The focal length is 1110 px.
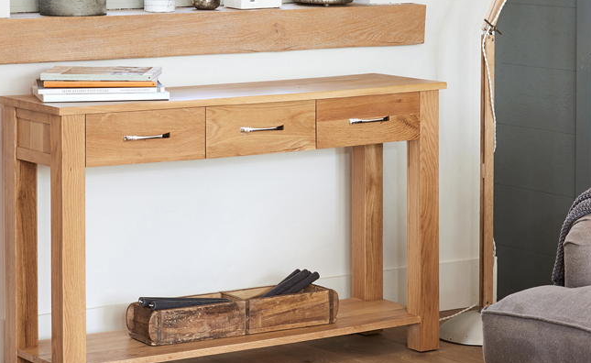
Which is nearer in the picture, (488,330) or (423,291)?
(488,330)

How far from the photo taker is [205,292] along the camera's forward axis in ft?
12.4

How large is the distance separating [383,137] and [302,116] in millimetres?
333

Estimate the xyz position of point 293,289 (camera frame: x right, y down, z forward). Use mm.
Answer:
(-6, 347, 3599)

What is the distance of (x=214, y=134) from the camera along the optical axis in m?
3.25

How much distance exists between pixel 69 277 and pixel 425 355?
1.29 m

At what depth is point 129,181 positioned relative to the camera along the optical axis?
358 centimetres

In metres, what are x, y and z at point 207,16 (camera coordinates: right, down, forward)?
(-0.29, -0.54, 3.62)

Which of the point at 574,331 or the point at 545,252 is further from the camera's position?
the point at 545,252

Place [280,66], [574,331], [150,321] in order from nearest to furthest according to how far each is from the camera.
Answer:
1. [574,331]
2. [150,321]
3. [280,66]

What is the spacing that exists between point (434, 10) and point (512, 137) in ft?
1.87

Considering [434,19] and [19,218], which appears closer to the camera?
[19,218]

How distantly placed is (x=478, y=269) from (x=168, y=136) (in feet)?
4.92

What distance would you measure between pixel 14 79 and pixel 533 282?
6.92ft

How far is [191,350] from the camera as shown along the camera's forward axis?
327cm

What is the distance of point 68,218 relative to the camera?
9.98ft

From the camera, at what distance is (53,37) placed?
131 inches

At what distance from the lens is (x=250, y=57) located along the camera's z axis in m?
3.77

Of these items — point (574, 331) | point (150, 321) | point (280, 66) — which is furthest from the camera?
point (280, 66)

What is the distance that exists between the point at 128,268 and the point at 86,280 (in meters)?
0.18

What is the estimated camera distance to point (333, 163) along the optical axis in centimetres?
402

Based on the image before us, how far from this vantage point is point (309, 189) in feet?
13.1

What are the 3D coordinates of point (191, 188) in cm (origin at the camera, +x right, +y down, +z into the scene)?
(-35, 2, 370)
